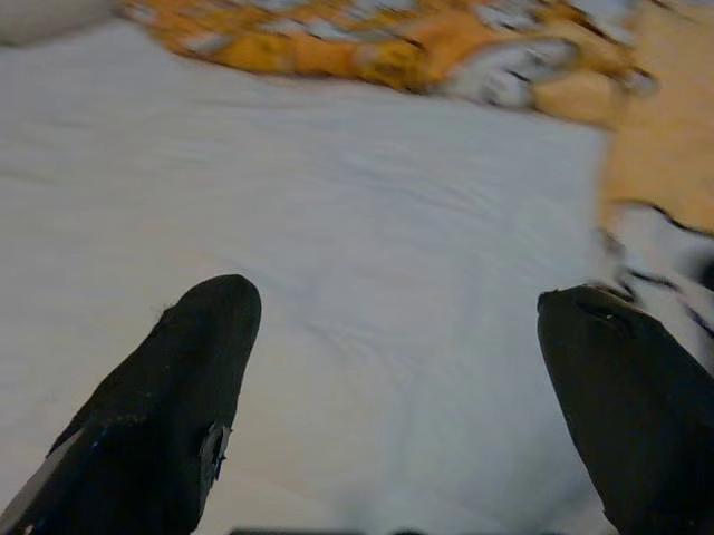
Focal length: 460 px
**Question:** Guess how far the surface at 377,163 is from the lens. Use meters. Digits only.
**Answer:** 0.478

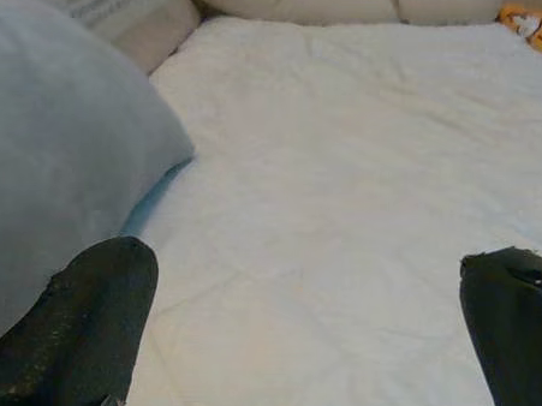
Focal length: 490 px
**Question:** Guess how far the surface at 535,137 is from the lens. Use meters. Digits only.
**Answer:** 0.656

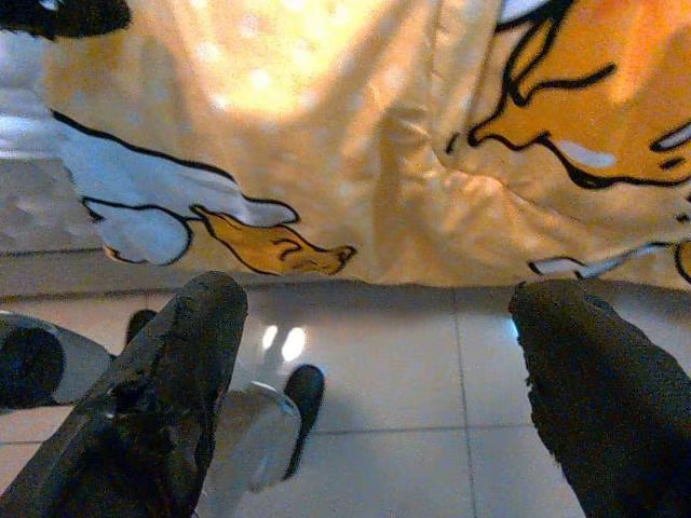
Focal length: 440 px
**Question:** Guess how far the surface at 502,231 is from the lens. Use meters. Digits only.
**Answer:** 0.378

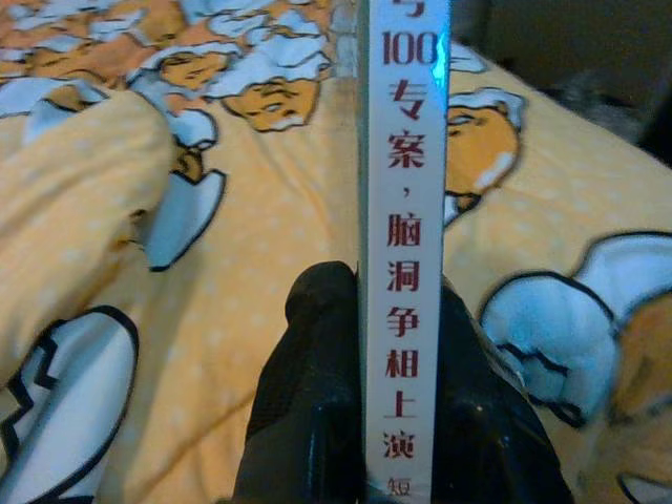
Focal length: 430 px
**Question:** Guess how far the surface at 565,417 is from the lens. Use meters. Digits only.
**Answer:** 0.291

